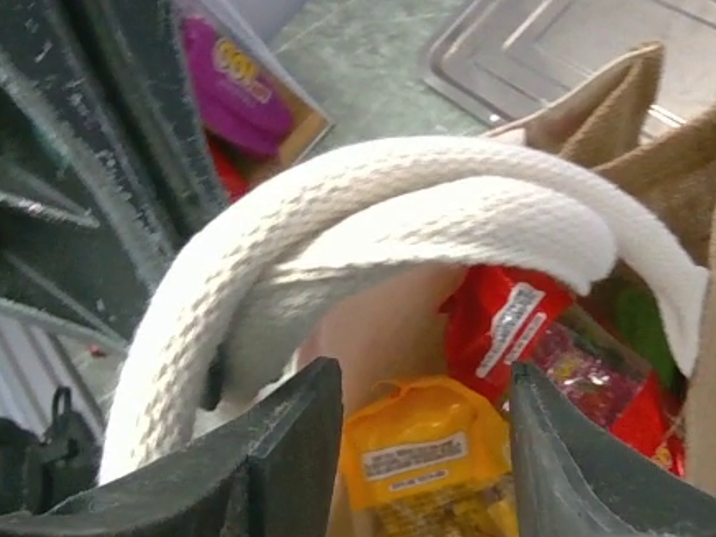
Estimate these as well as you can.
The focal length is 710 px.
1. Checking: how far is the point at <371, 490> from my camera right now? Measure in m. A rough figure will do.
0.34 metres
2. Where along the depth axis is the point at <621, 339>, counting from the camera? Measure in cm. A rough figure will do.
32 centimetres
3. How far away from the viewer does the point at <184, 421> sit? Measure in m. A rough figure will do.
0.11 metres
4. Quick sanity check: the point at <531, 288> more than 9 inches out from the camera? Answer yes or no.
yes
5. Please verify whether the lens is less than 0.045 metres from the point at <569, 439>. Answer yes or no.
no
